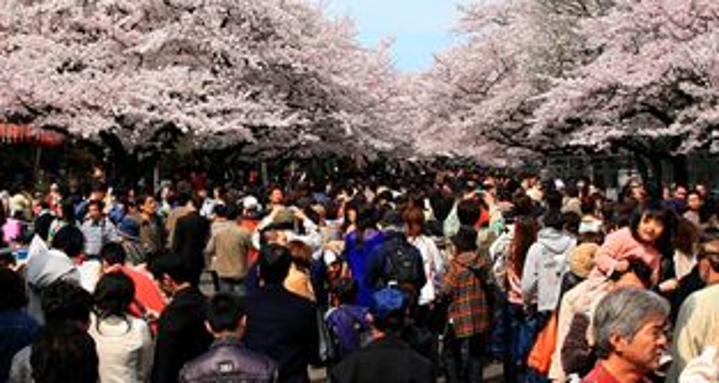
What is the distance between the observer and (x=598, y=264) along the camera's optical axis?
7.94 metres

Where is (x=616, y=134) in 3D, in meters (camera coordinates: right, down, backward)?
(6.58, -1.47, -32.18)

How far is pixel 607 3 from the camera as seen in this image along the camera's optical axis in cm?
3543

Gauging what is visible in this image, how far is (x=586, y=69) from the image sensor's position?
31614 millimetres

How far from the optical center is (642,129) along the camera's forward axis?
106 ft

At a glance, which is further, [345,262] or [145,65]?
[145,65]

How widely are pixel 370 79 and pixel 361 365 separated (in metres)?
38.8

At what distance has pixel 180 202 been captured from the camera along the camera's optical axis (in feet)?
53.0

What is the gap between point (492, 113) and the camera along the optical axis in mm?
40966

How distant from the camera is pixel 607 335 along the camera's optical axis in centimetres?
408

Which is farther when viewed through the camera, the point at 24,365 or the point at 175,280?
the point at 175,280

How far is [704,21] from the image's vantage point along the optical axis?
1121 inches

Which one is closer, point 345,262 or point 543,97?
point 345,262

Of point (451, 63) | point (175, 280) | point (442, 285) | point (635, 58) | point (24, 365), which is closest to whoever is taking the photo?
point (24, 365)

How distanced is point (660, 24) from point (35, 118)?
14923 mm

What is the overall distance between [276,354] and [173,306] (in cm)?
64

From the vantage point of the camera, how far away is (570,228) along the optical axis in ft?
37.5

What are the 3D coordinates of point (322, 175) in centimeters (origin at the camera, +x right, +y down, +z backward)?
(-156, -69, -5354)

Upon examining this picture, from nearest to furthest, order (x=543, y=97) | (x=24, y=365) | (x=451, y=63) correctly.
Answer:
1. (x=24, y=365)
2. (x=543, y=97)
3. (x=451, y=63)

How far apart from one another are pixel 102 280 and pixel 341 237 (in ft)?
29.7

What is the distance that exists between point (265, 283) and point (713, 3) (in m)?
22.1

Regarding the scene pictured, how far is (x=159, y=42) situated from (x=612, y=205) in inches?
670

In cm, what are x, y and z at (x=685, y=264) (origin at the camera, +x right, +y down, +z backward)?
(232, 52, -899)
